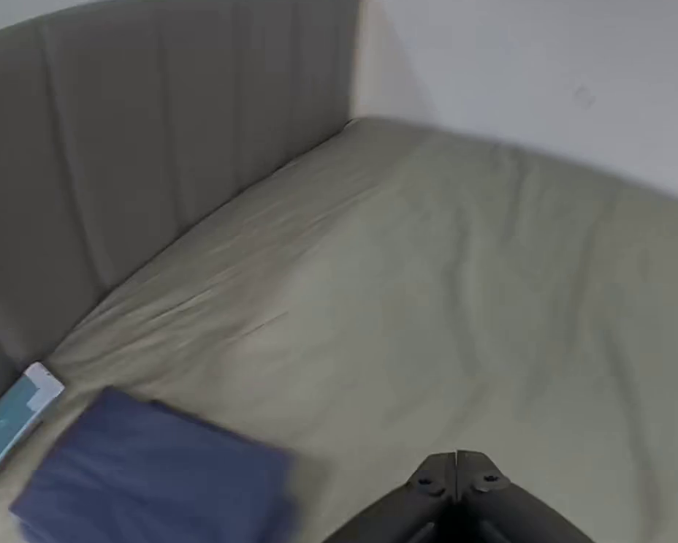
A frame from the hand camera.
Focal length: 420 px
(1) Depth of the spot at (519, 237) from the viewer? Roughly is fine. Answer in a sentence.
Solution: I'd say 634mm.
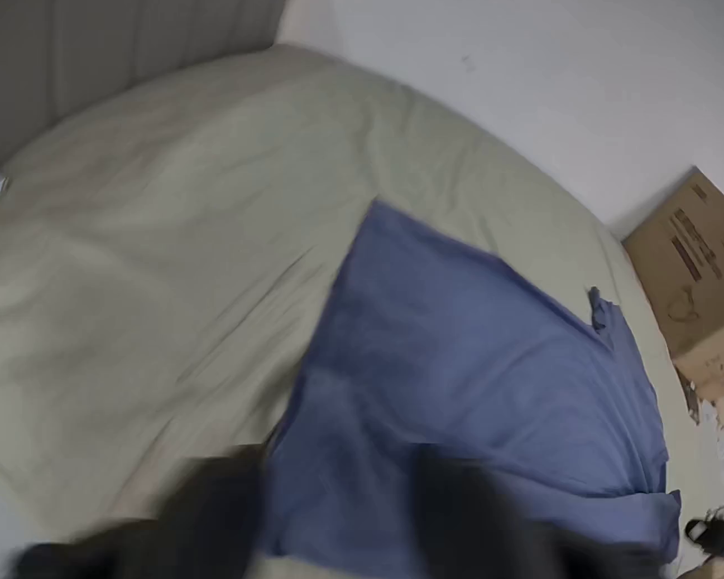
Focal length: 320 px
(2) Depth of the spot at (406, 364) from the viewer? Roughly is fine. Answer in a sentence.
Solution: I'd say 263mm.
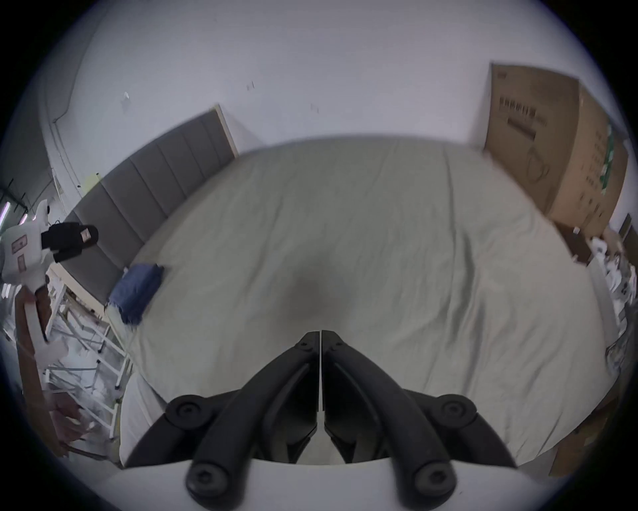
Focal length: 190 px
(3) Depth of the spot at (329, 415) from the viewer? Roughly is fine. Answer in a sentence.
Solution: I'd say 81mm.
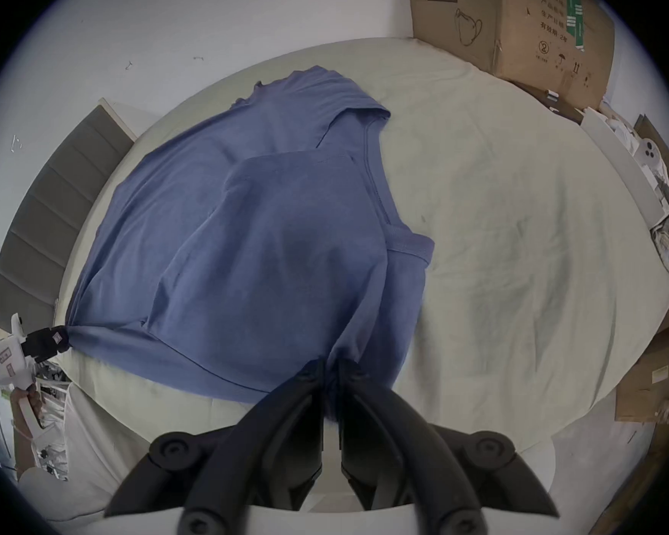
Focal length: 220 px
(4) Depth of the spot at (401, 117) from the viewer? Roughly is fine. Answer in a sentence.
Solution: I'd say 214mm.
